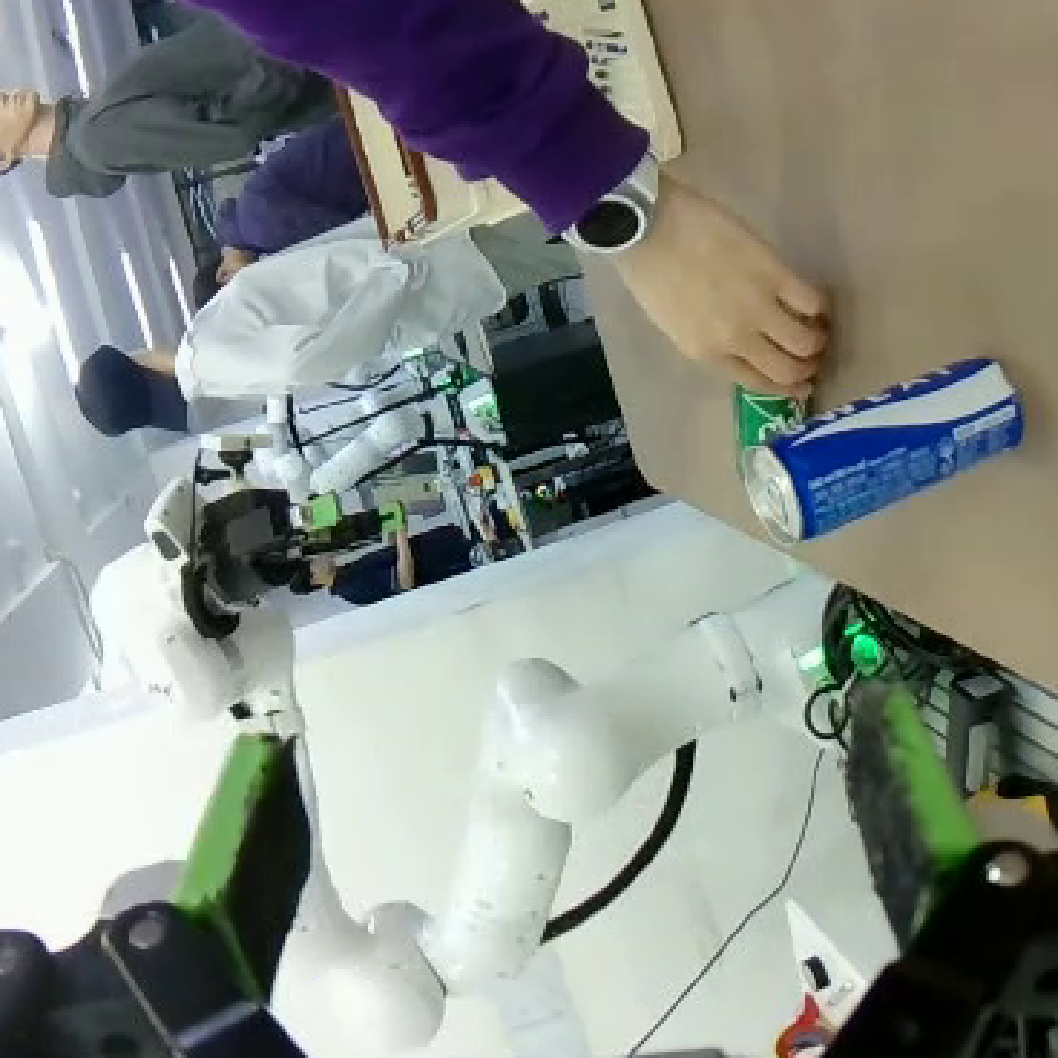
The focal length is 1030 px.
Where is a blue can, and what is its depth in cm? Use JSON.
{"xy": [881, 449], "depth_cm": 46.0}
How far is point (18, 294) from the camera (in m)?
4.091
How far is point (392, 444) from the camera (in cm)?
310.4
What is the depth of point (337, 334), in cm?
192.8
